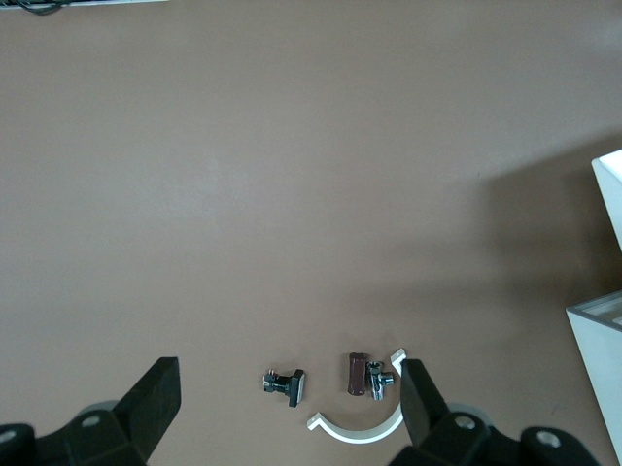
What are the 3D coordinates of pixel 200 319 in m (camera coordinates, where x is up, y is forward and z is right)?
(-0.137, 0.622, -0.187)

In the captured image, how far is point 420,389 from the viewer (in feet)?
0.408

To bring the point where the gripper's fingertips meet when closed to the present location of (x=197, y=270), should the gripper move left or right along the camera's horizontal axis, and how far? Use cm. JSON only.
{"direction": "left", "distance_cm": 18.0}

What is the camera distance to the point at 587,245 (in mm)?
594

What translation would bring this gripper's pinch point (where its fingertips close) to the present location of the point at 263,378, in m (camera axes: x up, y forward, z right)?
(-0.172, 0.460, -0.073)

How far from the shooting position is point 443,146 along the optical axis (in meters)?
0.592

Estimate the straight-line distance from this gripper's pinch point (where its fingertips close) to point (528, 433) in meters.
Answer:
0.094

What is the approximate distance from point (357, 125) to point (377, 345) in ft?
1.165

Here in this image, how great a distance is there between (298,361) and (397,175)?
34.3 centimetres

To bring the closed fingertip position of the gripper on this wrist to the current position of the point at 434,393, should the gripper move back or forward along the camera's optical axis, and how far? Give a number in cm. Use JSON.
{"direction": "back", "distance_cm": 4.3}

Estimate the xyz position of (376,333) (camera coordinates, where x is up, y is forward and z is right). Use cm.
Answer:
(-15.7, 61.4, 10.2)

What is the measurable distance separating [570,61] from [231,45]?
530mm

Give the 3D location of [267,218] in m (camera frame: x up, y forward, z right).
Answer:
(0.030, 0.608, -0.075)

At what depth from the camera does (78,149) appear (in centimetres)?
61.1

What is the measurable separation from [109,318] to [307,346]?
0.335 metres

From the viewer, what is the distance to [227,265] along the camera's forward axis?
61.5 cm

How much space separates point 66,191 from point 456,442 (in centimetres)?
69.6

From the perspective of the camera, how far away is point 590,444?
613 millimetres

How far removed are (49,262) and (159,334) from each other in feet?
0.725

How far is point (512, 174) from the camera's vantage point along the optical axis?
1.941 ft

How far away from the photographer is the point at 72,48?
23.72 inches

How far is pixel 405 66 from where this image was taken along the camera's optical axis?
587 mm

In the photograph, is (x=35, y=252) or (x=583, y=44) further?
(x=35, y=252)
